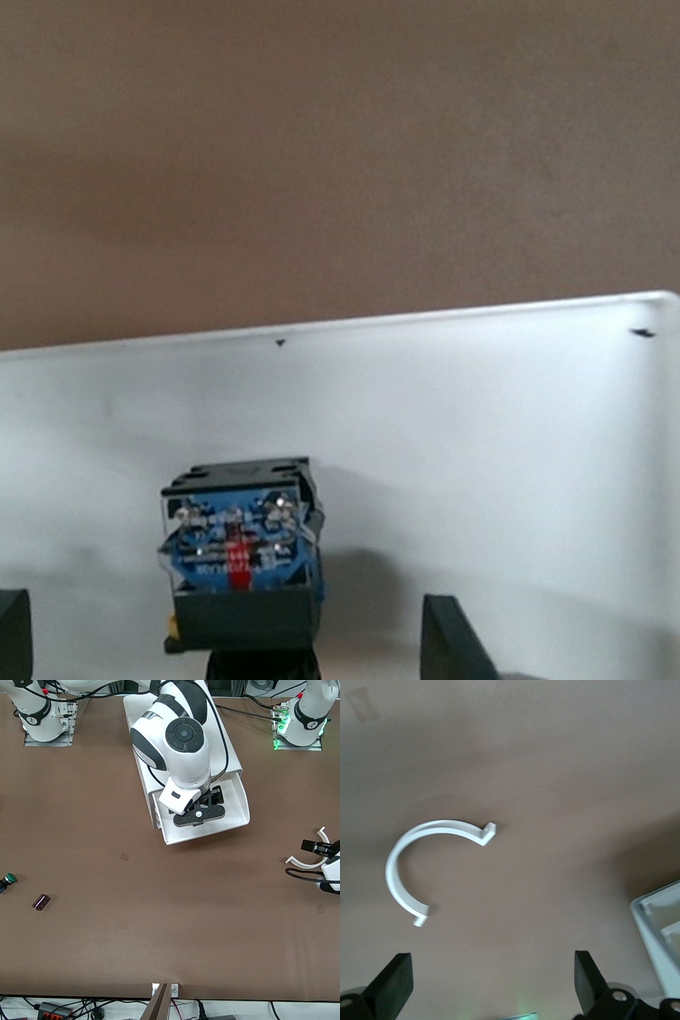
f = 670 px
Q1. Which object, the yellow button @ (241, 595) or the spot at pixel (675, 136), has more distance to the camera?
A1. spot at pixel (675, 136)

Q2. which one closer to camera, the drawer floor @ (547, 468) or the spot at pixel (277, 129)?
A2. drawer floor @ (547, 468)

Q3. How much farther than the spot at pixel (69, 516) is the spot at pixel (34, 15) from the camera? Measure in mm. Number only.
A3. 173

